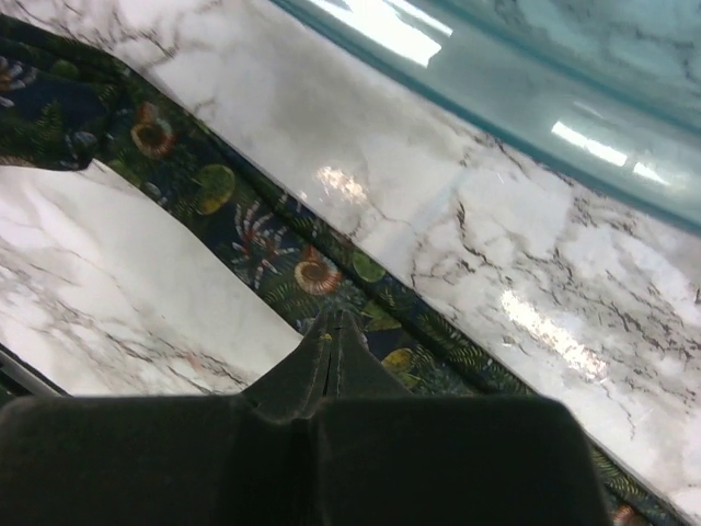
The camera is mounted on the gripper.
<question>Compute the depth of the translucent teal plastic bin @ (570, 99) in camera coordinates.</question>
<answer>~14.3 centimeters</answer>
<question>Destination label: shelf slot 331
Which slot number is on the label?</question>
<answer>The label gives slot 331.</answer>
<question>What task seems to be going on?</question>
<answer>Probably picking up a fabric strip</answer>
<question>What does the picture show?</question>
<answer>A dark gripper is over a strip of dark fabric printed with shells and plants, lying on a white marbled surface beside a translucent teal plastic container.</answer>
